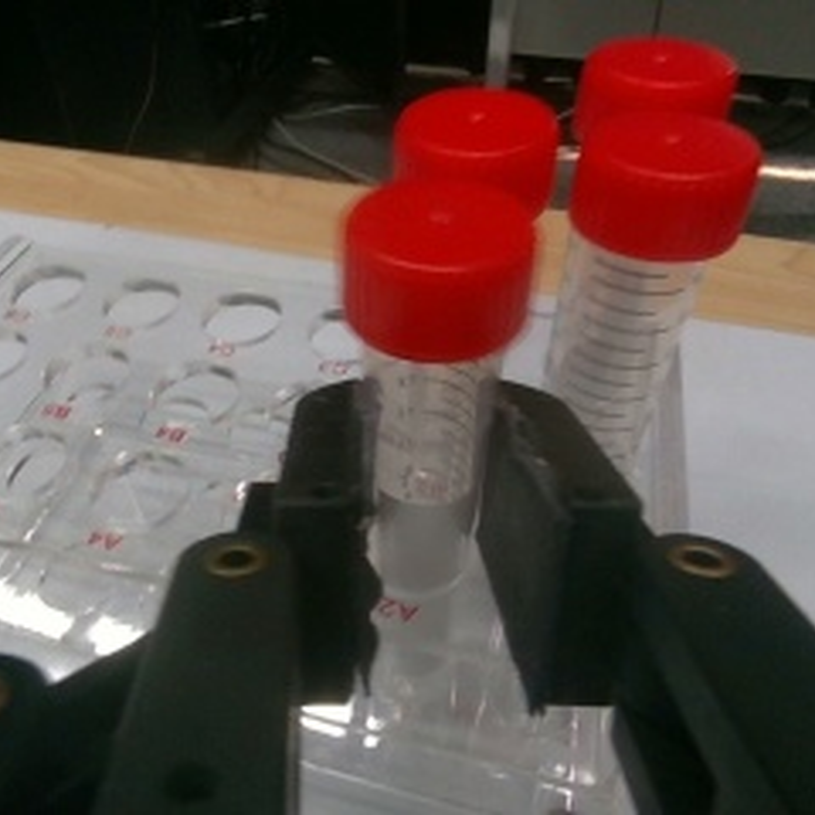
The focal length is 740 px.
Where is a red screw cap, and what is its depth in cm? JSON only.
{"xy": [477, 134], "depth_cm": 7.7}
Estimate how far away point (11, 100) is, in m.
1.366
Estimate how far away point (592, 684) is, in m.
0.078
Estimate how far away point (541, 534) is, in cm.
7.6
